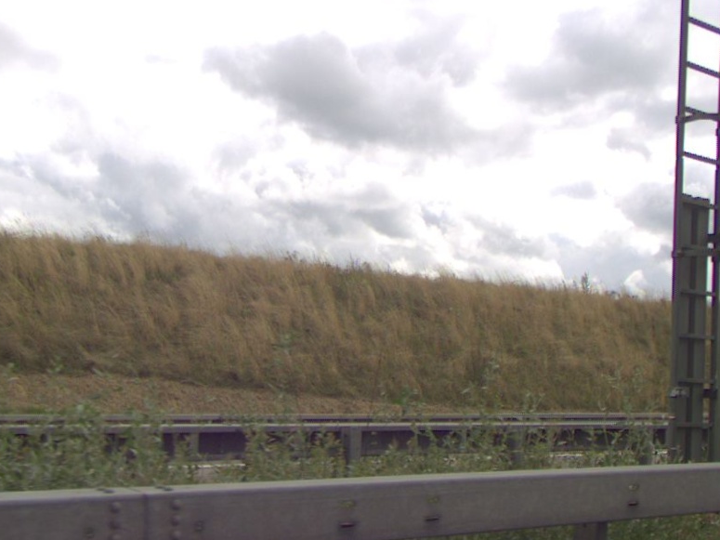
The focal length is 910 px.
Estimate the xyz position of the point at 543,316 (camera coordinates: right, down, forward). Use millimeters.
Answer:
(7493, 1928, 39480)

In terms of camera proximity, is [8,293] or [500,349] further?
[500,349]

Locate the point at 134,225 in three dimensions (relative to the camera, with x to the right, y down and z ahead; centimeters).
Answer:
(-791, -152, 3156)

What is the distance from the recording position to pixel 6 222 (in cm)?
2774

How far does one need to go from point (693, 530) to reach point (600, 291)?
40.6 meters

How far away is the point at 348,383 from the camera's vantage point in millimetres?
28108

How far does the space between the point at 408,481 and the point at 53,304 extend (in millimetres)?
21979

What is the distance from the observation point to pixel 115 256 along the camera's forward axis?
2850cm

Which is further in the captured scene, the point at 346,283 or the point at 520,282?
the point at 520,282

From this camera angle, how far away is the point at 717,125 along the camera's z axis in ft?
20.3

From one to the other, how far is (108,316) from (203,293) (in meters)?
4.03

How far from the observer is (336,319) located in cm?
3138

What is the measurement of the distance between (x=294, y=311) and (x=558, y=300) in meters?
16.3

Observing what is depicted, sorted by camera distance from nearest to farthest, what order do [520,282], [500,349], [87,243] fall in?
[87,243], [500,349], [520,282]

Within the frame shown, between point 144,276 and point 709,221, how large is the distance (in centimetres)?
2422

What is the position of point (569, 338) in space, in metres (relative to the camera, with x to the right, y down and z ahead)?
(8.42, 2.79, 38.96)

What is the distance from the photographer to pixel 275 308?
30133 millimetres

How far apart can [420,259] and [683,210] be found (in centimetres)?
3422

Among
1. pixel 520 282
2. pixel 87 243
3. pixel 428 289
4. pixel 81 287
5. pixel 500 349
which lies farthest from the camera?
pixel 520 282

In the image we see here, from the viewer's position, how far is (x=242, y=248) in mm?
35367

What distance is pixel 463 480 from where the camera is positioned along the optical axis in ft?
18.3

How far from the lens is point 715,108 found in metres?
6.13

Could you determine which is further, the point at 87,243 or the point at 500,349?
the point at 500,349
